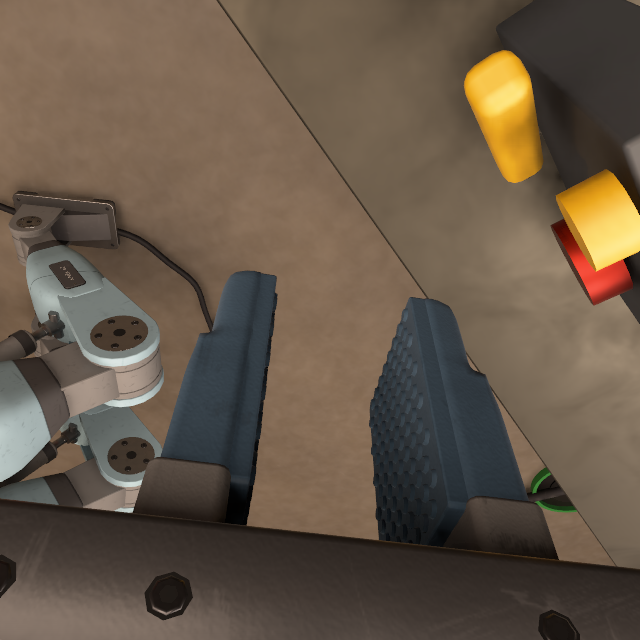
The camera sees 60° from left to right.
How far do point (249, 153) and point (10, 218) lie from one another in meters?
0.609

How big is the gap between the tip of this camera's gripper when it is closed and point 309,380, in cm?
152.6

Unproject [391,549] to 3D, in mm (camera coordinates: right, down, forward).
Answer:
(9, 27, 66)

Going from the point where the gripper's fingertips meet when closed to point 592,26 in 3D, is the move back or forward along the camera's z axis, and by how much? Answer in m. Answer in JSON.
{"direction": "forward", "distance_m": 0.086}

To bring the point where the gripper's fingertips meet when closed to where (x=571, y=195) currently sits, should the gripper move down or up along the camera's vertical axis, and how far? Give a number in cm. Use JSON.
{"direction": "up", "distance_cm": 4.5}

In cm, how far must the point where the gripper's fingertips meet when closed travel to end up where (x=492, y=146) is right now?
11.5

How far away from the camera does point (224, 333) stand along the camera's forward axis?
99 mm

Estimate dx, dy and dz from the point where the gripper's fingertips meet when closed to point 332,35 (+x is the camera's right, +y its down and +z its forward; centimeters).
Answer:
(0.5, -15.4, 15.4)

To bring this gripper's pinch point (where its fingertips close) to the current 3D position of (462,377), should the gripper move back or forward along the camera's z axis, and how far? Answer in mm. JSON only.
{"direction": "back", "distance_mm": 29}

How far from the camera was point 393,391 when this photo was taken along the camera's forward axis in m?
0.122

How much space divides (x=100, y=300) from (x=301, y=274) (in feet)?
1.788

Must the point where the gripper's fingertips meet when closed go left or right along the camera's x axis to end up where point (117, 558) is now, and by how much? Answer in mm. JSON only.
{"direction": "left", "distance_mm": 24}

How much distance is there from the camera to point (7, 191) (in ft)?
4.176

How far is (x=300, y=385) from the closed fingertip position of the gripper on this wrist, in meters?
1.543

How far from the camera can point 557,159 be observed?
1.001 feet

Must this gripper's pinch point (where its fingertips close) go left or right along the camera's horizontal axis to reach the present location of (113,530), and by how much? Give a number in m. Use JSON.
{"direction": "left", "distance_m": 0.025}

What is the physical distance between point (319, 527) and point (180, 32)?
1776 mm

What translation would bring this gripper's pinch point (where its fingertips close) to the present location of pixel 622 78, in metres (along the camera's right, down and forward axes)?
(0.097, -0.086, 0.049)

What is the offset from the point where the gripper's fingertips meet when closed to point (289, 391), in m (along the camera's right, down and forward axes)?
(-0.095, 0.211, 1.547)

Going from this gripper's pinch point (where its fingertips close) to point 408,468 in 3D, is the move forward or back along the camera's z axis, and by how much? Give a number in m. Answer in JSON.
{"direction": "back", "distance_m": 0.031}
